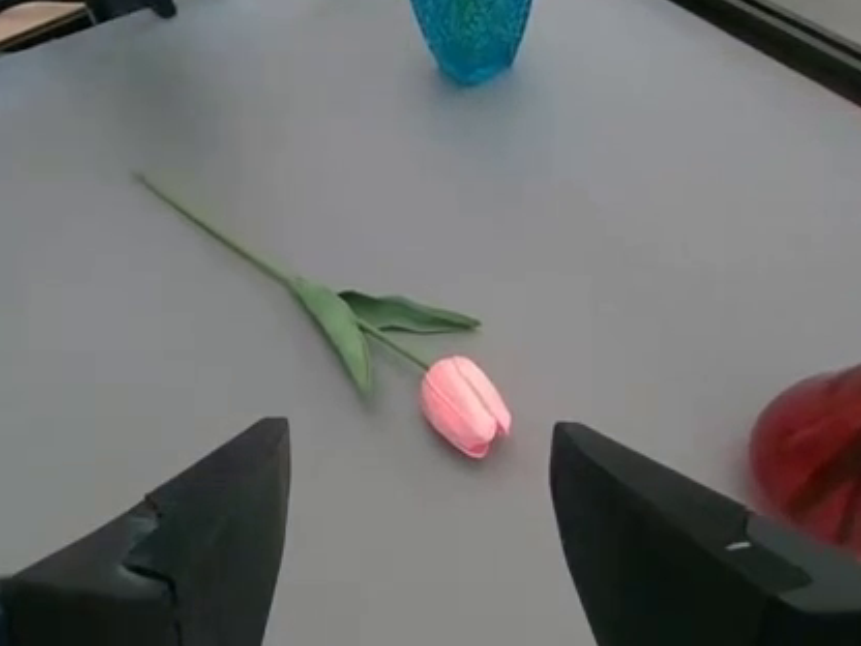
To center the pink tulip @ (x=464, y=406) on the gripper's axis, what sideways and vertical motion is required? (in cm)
right 3.4, down 8.0

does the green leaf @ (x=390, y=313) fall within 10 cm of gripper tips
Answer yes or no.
no

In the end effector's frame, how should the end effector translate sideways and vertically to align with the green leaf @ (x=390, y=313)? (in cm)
right 0.4, down 6.3

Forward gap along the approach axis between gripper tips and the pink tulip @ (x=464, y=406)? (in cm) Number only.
17.0

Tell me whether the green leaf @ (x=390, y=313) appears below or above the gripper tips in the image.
above

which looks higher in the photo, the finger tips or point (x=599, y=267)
point (x=599, y=267)

